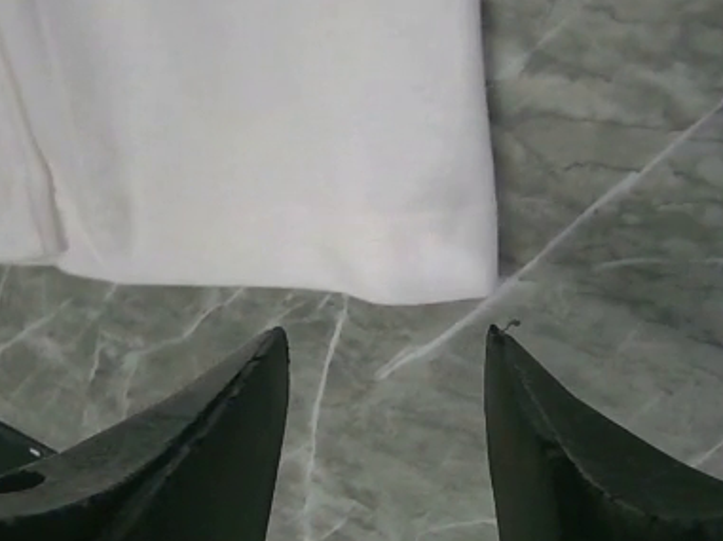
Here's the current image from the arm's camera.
Measured sideways from the fingers, the position of the white cloth @ x=152, y=44 is 6.8 cm left.
Depth-wise, along the approach, the white cloth @ x=152, y=44 lies in front of the fingers by 9.8 cm.
